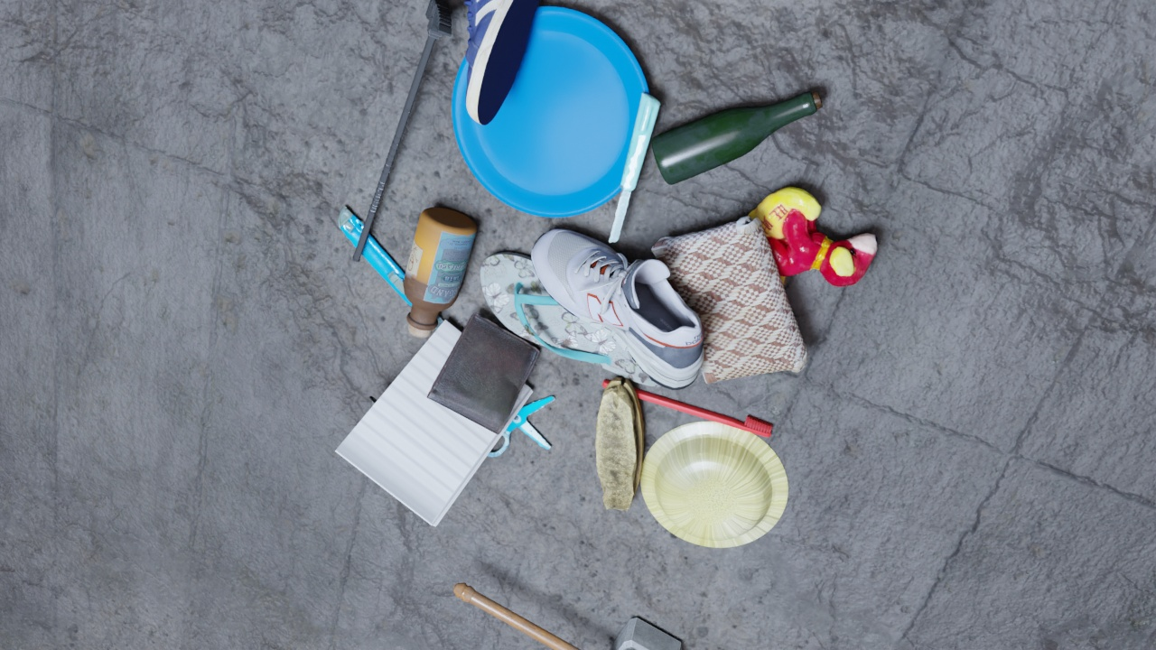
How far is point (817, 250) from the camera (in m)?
0.854
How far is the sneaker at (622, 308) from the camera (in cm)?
89.4
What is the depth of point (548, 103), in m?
0.901
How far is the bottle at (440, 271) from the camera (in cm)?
99.6
